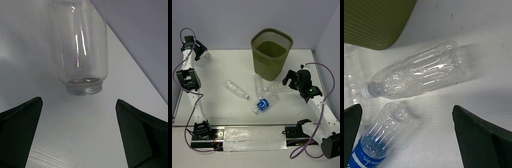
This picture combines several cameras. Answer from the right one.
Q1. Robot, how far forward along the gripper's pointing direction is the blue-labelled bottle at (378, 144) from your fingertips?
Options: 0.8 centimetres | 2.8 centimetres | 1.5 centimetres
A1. 2.8 centimetres

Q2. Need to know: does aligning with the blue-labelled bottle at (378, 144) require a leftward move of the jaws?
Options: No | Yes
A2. Yes

